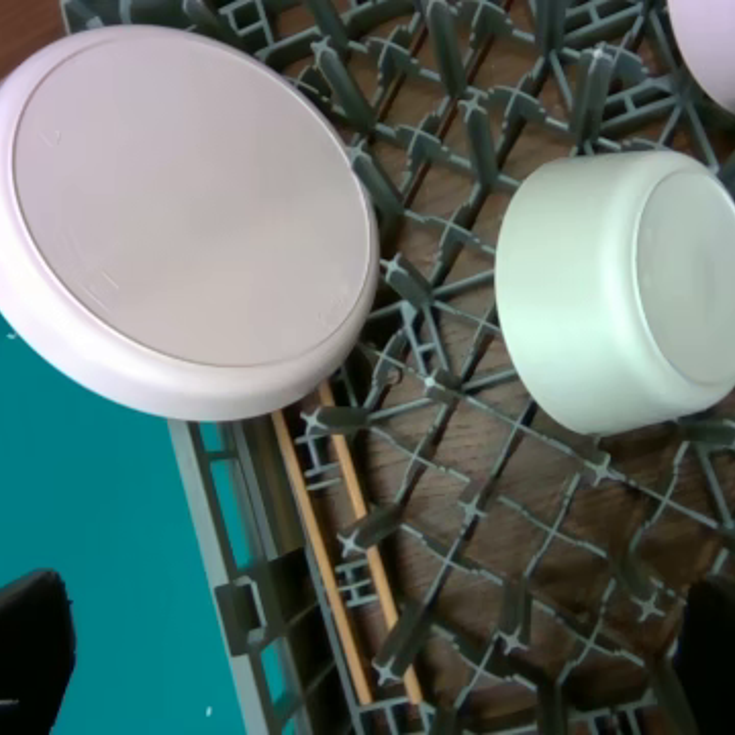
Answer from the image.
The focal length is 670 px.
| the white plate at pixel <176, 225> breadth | 169 mm |
